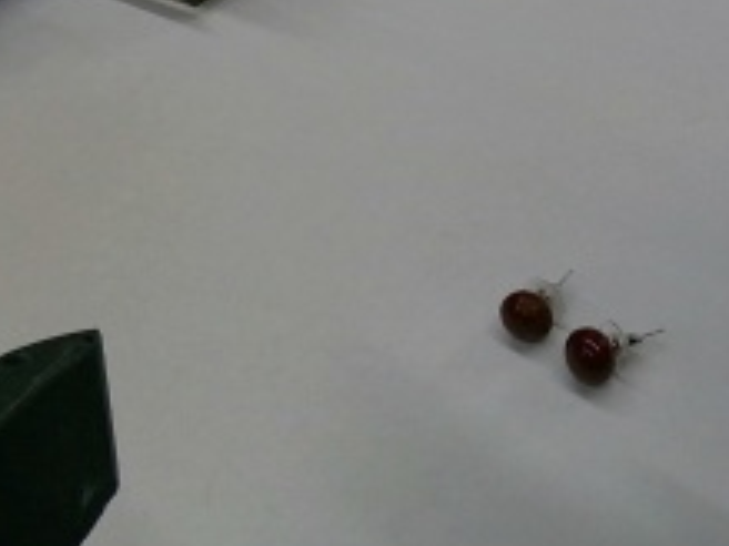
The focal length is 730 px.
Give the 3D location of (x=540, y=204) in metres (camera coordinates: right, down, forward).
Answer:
(0.044, -0.017, 0.177)

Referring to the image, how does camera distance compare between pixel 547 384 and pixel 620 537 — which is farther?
pixel 547 384

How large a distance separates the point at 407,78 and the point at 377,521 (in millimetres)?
143

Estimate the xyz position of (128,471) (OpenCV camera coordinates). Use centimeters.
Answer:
(-5.0, 4.3, 15.5)

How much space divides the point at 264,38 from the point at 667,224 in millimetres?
164

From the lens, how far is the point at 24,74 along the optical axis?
0.964 feet

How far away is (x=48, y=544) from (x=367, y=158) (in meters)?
0.15

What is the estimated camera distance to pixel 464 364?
0.498 ft

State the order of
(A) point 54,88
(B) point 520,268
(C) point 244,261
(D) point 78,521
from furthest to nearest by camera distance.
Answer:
(A) point 54,88
(C) point 244,261
(B) point 520,268
(D) point 78,521

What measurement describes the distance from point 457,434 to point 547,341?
28 mm

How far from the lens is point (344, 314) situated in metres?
0.17

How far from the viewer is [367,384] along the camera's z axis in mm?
155

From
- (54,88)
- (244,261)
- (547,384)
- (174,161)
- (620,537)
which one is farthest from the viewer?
(54,88)

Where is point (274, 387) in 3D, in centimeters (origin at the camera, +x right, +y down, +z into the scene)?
(-2.0, 2.6, 16.0)

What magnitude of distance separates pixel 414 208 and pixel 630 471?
87 mm

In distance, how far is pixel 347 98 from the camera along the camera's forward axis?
0.748ft

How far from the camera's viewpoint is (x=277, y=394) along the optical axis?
159 mm

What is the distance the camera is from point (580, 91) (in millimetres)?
203

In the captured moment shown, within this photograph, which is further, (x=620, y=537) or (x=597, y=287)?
(x=597, y=287)

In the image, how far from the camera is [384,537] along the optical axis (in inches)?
5.15

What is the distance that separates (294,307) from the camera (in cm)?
17.5

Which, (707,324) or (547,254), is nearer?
(707,324)

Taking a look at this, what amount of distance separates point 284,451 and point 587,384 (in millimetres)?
63
